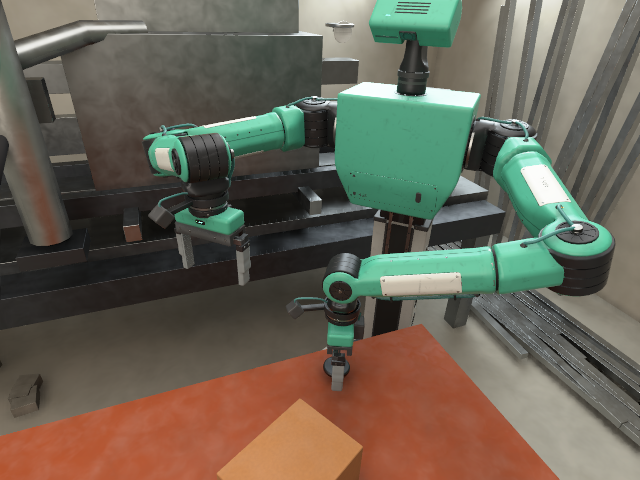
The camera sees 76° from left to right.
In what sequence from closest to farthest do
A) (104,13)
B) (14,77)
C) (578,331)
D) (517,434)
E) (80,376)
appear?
(517,434), (14,77), (104,13), (80,376), (578,331)

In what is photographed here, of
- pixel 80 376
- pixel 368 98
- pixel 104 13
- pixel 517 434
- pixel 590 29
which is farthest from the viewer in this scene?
pixel 590 29

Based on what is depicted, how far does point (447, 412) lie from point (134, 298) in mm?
1170

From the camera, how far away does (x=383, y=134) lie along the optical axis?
3.256ft

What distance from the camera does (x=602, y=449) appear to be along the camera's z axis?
1711 millimetres

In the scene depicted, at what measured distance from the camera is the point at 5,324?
1363 millimetres

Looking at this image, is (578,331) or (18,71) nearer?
(18,71)

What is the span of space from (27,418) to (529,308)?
259.4 cm

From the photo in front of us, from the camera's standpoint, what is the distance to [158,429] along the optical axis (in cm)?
73.0

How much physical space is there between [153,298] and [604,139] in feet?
8.179

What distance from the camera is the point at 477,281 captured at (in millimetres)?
643

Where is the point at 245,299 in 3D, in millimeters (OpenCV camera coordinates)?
(-456, 364, 2500)

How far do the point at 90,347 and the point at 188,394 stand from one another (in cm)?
163.8

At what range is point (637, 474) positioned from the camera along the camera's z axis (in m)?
1.623

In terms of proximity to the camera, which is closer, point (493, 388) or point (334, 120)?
point (334, 120)

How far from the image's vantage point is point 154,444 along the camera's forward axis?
0.705 m

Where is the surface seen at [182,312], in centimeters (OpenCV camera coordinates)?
(-80.0, 42.2, 237.8)

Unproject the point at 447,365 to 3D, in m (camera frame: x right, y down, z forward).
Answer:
(0.275, 0.271, 0.883)

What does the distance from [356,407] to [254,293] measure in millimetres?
1836

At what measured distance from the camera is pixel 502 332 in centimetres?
221.1

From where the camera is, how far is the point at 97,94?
1.310m

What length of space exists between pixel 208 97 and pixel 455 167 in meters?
0.918

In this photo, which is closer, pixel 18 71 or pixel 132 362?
pixel 18 71
